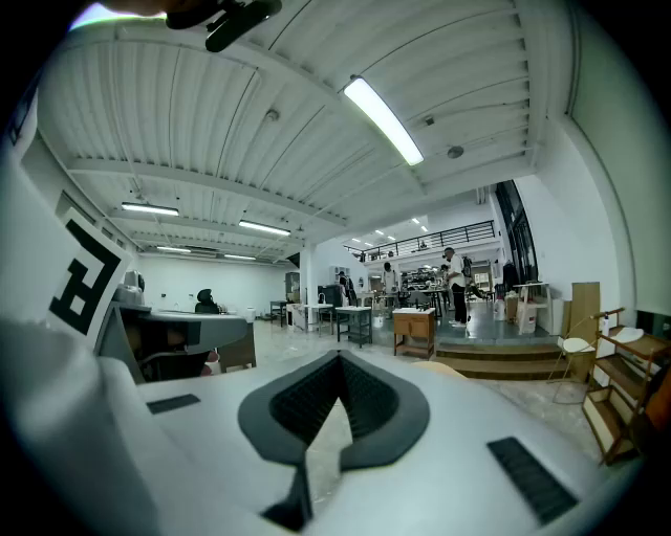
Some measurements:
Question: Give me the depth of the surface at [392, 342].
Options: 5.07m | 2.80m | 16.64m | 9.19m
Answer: 2.80m

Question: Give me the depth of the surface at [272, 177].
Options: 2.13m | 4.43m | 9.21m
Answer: 2.13m

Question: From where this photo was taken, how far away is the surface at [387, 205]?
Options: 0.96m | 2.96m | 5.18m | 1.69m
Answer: 2.96m

